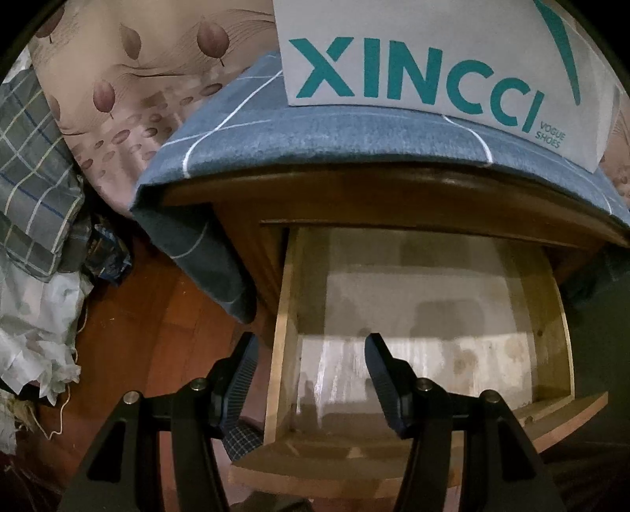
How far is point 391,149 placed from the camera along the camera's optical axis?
7.6 cm

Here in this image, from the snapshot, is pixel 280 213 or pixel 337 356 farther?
pixel 337 356

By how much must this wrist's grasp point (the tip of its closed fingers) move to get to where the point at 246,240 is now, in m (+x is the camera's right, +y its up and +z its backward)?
(-0.055, 0.061, -0.070)

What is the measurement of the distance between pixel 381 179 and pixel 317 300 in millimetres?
211

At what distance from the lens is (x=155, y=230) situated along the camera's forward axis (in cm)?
13.4

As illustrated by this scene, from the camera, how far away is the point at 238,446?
35.8 cm

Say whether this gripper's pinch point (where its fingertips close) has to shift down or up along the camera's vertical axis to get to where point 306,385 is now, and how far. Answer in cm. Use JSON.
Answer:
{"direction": "down", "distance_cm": 9.1}

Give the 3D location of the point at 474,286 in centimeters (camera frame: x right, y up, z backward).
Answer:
(22.9, -2.1, -28.4)

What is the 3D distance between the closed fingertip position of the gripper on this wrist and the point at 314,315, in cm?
15.6

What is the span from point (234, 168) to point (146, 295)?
2.400 feet

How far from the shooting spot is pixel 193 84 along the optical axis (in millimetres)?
305

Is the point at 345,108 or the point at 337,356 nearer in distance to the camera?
the point at 345,108

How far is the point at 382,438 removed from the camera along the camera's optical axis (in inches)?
7.74

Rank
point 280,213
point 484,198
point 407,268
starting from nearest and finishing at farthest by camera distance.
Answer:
point 484,198 < point 280,213 < point 407,268

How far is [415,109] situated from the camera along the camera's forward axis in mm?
108

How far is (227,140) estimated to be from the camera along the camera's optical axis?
0.290 ft

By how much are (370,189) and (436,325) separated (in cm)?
23.0

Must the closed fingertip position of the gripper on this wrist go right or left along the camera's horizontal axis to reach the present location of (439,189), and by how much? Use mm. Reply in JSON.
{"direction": "right", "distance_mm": 60}

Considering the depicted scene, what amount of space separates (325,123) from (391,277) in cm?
24.9

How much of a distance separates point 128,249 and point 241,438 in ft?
2.401

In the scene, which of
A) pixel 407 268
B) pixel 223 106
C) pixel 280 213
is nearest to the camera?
pixel 223 106

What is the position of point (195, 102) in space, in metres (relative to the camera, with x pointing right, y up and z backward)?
(-0.219, 0.319, -0.335)

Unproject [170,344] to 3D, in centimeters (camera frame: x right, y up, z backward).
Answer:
(-37.4, -19.4, -54.4)

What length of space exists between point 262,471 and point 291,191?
0.163 meters

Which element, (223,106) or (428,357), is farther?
(428,357)

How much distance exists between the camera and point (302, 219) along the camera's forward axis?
7.03 inches

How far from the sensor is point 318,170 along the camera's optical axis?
10.1 centimetres
